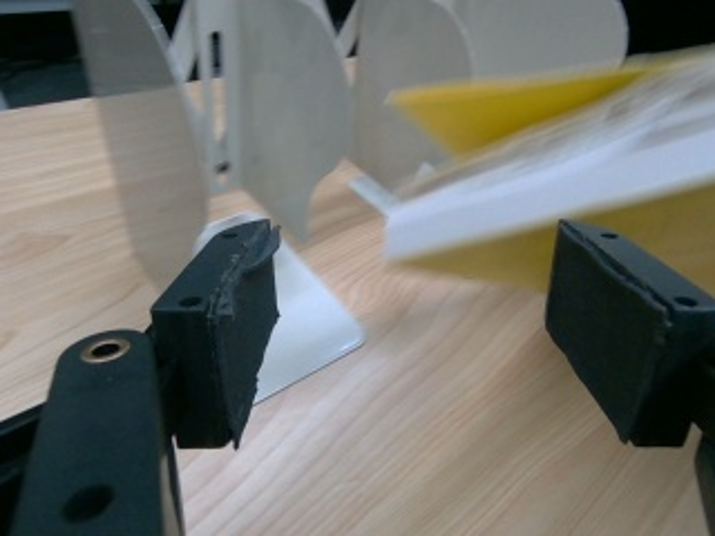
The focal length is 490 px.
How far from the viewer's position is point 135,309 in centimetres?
27.6

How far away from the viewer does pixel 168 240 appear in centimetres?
22.7

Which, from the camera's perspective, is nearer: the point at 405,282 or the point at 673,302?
the point at 673,302

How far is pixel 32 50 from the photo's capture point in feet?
5.976

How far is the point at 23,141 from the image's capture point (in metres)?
0.377

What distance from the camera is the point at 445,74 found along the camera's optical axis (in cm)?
28.3

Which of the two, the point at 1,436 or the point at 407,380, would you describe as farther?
the point at 407,380

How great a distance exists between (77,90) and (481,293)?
1869 mm

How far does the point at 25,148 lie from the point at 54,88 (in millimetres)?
1653

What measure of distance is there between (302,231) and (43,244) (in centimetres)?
15.8

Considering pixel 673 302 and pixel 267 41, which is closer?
pixel 673 302

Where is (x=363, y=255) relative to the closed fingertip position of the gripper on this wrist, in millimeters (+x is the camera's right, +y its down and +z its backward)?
(-6, -4, -225)

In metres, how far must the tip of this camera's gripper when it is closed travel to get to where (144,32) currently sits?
0.113

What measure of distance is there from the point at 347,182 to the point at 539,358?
202mm

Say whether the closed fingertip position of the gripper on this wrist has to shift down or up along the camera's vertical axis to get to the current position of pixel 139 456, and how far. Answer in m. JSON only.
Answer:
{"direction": "down", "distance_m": 0.025}

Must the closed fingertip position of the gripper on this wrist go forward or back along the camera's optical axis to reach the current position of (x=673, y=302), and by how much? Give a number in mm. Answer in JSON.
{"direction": "back", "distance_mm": 37}

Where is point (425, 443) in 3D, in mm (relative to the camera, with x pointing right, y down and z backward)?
(34, 87, -238)

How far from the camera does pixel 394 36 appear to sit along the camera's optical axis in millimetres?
302

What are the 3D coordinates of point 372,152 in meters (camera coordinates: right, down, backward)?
(0.011, -0.086, -0.361)

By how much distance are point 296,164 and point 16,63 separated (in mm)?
2055

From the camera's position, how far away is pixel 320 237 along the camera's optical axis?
1.113ft

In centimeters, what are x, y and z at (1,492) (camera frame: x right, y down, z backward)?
(-4.5, 2.9, -6.3)

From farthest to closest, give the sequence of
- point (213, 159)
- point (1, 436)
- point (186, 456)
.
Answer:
point (213, 159)
point (186, 456)
point (1, 436)

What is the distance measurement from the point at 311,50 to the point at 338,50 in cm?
2.0

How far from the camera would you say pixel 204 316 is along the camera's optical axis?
73 mm

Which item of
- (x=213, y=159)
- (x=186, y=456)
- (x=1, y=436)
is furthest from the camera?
(x=213, y=159)

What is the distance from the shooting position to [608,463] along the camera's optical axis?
0.241 meters
